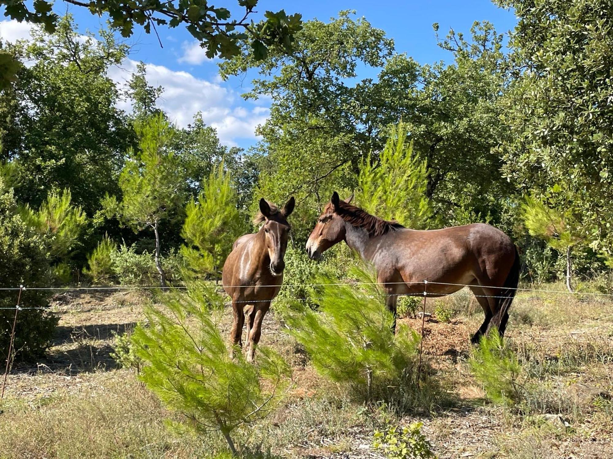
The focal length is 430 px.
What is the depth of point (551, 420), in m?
3.705
